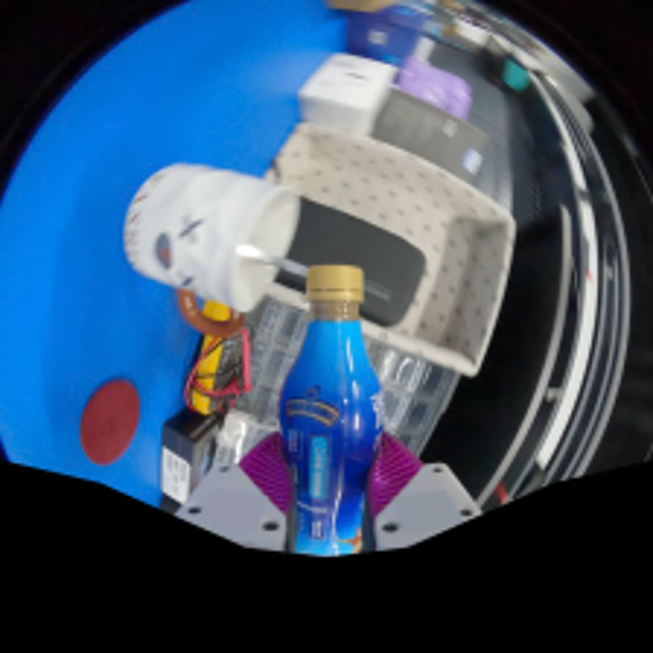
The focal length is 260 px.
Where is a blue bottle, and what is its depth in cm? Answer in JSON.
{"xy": [330, 438], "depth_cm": 10.1}
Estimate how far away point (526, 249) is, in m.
0.364
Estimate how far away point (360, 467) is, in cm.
10.4
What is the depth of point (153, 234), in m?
0.107
